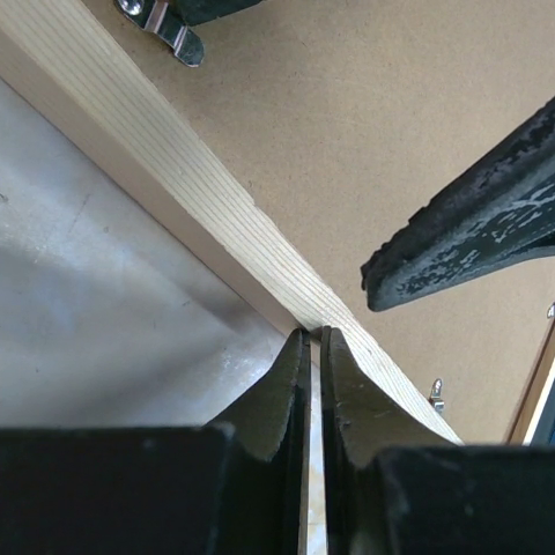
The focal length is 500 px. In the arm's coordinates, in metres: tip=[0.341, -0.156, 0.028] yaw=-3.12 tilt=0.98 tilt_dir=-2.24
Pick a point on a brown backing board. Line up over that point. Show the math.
Brown backing board: at (349, 97)
Spot straight below the gripper: (274, 329)
Offset right in the image ≈ 0.027 m
Offset up in the image ≈ 0.074 m
Image right, in the arm's axes = (cos(yaw), sin(yaw)) = (cos(-3.12), sin(-3.12)) = (-1.000, -0.022)
Image up, in the arm's axes = (-sin(yaw), cos(yaw)) = (0.022, -1.000)
Move = offset right × image right + offset up × image up = 0.027 × (-1.000, -0.022) + 0.074 × (0.022, -1.000) = (-0.025, -0.075) m
New position = tip + move = (0.341, -0.156) + (-0.025, -0.075) = (0.316, -0.231) m
Distance to move = √((-0.025)² + (-0.075)²) = 0.079 m
Lined up to begin with (within 0.02 m)? 0.079 ≥ 0.02, so no
